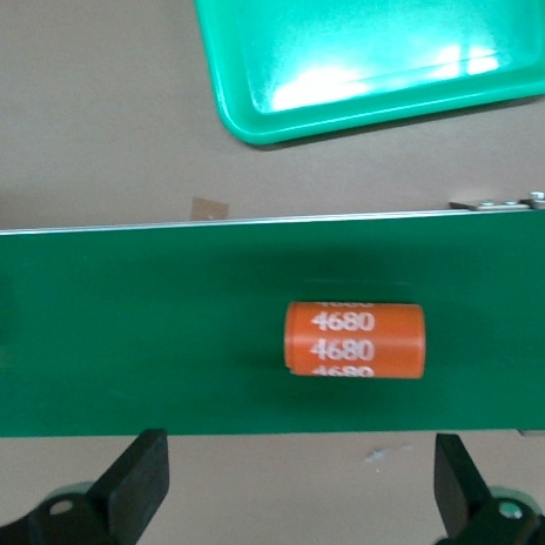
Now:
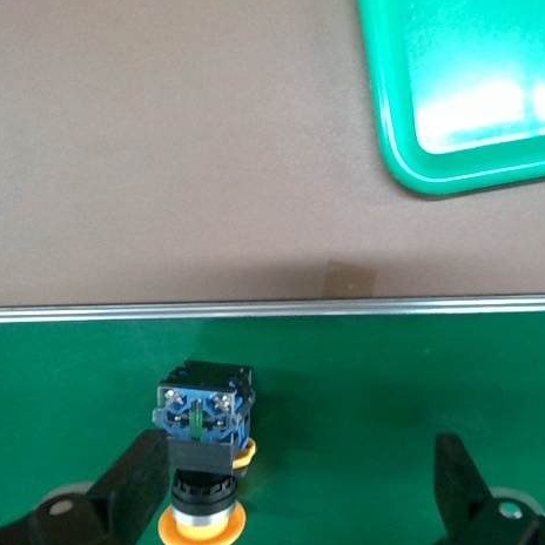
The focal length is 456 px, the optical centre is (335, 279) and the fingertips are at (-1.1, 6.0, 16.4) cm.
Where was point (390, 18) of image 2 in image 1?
[220, 13]
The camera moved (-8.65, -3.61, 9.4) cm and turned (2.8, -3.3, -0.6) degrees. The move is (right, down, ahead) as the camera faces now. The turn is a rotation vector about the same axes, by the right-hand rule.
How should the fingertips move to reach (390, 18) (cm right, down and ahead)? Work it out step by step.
In image 1: (220, 13)
Lens distortion: small
Corrected for the turn = (220, 13) rotated by (-2.8, 3.3, 0.6) degrees = (253, 44)
Parallax in x = 253 - 390 = -137 px
Pixels from centre = 253 - 335 = -82 px
Depth = (focal length * move right - pixels from centre * move ahead) / parallax = (456 * (-8.65) - (-82) * 9.4) / (-137) = (-3944.4 - (-770.8)) / (-137) = -3173.6 / (-137) = 23.2 cm
Right of the camera ~ 2.8 cm
Down from the camera ~ -13.5 cm
Offset = (right, down, depth) - fingertips = (2.8, -13.5, 23.2) - (-1.1, 6.0, 16.4) = (3.9, -19.5, 6.8) cm
If I closed now, would that point be between the fingertips? no
